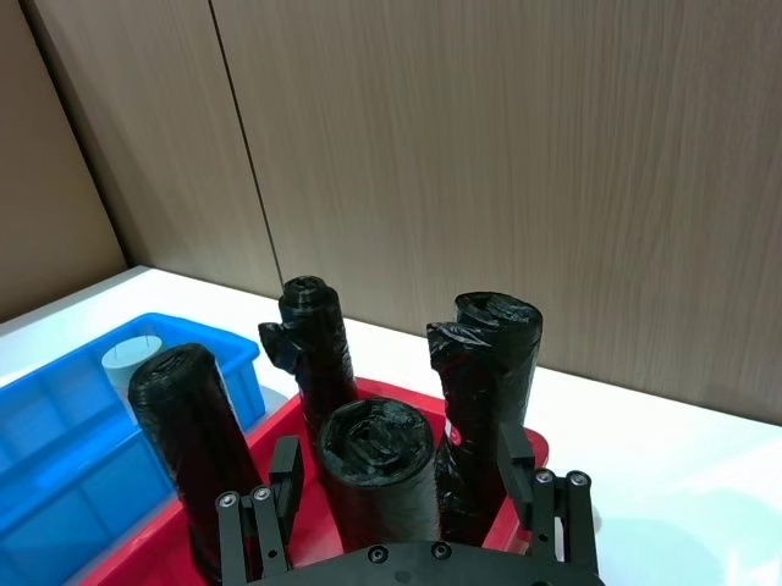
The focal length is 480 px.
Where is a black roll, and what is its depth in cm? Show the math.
Pixel: (375, 442)
Edge pixels: (323, 480), (433, 465)
Span in the image = √((433 − 323)² + (480 − 465)²) = 111 px
Physical span ≈ 3.9 cm
Distance from the camera = focal length × physical span ÷ span in the image = 480 × 3.9 ÷ 111 = 16.9 cm
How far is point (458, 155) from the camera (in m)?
0.417
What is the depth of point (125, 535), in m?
0.345
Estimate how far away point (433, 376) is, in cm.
47.6
